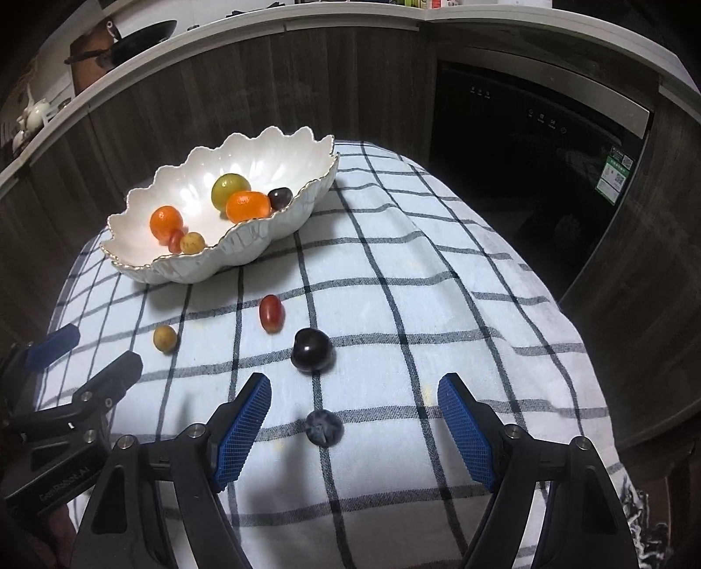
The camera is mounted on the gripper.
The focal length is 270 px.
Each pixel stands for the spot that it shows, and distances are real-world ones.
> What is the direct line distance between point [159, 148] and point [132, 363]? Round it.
74 centimetres.
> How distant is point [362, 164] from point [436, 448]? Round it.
35 centimetres.
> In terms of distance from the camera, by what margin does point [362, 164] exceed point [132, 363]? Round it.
24 centimetres.
